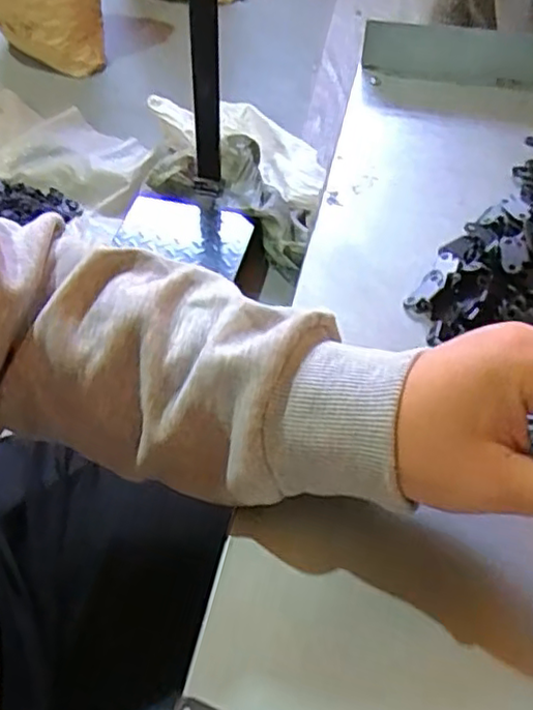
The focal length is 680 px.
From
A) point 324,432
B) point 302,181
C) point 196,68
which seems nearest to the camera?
point 324,432

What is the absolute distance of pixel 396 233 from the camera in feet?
1.48

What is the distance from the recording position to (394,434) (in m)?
0.26

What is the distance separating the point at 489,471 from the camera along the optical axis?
9.61 inches

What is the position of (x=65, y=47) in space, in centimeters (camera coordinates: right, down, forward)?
(-60.1, -92.1, 198.4)

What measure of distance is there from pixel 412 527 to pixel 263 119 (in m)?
1.68

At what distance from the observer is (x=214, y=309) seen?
0.31 m

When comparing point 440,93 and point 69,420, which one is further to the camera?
point 440,93

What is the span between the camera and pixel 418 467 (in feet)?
0.83

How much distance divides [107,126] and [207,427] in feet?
5.66

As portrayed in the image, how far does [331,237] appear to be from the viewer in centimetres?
45.5

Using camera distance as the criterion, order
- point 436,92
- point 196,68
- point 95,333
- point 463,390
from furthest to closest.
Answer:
point 196,68 > point 436,92 > point 95,333 > point 463,390

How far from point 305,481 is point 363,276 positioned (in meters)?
0.17

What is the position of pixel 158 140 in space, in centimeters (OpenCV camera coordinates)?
(-28.5, -56.8, 176.9)

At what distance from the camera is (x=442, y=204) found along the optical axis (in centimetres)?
46.5

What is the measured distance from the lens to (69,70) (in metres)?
2.00

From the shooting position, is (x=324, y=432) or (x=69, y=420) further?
(x=69, y=420)

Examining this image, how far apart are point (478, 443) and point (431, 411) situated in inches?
0.77

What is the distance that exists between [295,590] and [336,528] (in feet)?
0.11

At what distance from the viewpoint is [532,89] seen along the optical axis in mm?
583

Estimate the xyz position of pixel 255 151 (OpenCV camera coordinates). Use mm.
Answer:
(-30, -523, 1731)

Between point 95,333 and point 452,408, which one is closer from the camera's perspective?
point 452,408

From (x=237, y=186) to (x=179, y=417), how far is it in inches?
55.69
